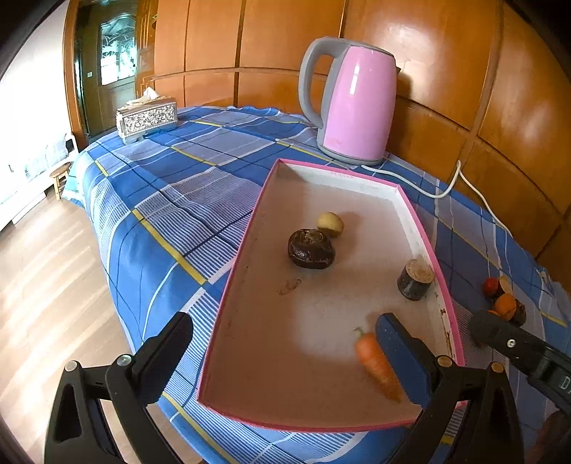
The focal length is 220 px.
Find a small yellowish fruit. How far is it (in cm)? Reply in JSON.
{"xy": [330, 223], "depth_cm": 22.4}
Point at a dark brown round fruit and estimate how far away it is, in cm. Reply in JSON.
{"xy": [310, 248], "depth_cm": 18.8}
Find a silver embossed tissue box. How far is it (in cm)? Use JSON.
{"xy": [137, 120], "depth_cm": 40.5}
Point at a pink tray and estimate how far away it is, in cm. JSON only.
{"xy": [282, 366], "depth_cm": 13.9}
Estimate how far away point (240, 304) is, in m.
0.17
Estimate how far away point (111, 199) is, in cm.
26.1
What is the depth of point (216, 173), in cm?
32.0
